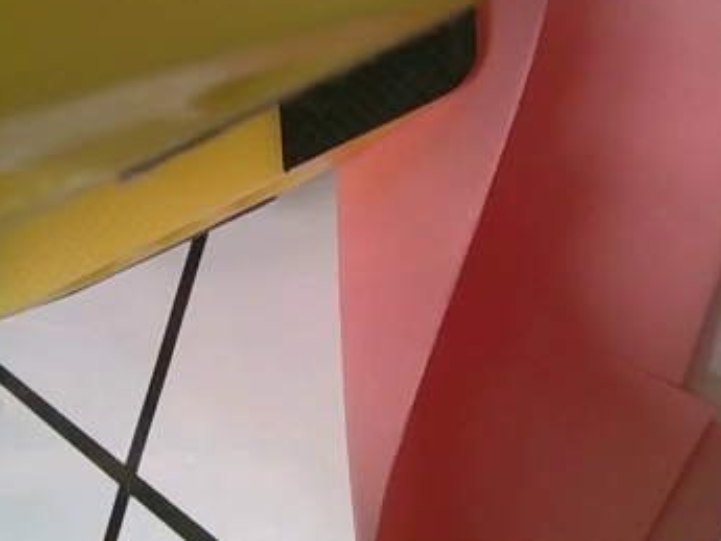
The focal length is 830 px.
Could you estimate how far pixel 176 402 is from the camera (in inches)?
5.77

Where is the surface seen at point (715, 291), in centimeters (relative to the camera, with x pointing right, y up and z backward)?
(3.9, -0.2, -9.0)

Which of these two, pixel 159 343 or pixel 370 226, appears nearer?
pixel 370 226

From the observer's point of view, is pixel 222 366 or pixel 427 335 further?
pixel 222 366

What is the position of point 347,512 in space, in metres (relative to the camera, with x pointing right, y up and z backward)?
(-0.002, -0.035, -0.118)

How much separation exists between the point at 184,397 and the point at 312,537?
3.8 cm

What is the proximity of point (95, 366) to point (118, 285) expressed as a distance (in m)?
0.017

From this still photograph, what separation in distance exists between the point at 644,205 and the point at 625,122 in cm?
1.0

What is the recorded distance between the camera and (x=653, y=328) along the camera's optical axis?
91mm

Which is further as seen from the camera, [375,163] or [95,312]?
[95,312]

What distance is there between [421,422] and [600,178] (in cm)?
3.8

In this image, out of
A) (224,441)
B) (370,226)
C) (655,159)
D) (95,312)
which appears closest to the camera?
(655,159)

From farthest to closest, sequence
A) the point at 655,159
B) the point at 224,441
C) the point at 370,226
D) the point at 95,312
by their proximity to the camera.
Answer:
1. the point at 95,312
2. the point at 224,441
3. the point at 370,226
4. the point at 655,159

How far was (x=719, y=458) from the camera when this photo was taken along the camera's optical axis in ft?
0.285

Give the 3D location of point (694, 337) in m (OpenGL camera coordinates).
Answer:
(0.036, -0.007, -0.089)

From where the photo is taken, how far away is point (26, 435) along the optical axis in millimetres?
177

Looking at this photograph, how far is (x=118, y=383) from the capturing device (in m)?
0.158

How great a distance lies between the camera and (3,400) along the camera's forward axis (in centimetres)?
18.6

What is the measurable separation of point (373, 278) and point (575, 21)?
41mm

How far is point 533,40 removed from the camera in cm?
9.9

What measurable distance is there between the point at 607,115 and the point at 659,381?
31 mm

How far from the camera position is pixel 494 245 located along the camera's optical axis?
4.10 inches

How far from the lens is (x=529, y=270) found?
101 millimetres
